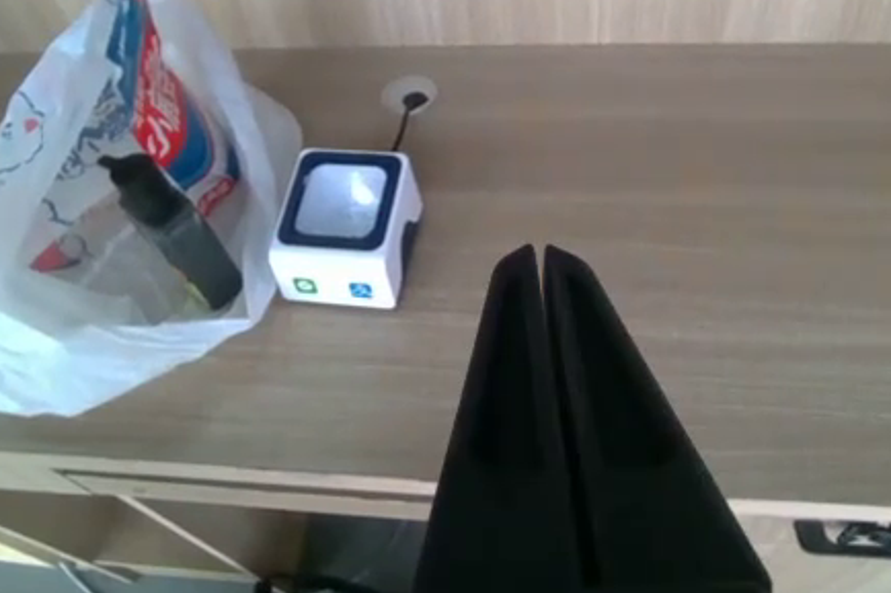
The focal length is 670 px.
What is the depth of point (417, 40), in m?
0.713
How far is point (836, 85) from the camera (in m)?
0.653
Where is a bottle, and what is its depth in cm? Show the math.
Pixel: (169, 222)
Edges: (151, 241), (194, 206)
Size in pixels = √((194 − 151)² + (241 − 206)²) = 55 px
True size ≈ 3.9 cm
Depth = focal length × true size ÷ size in pixels = 670 × 3.9 ÷ 55 = 47.5 cm
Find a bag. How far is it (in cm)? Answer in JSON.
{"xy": [64, 273], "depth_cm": 54.7}
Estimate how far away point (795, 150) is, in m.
0.609
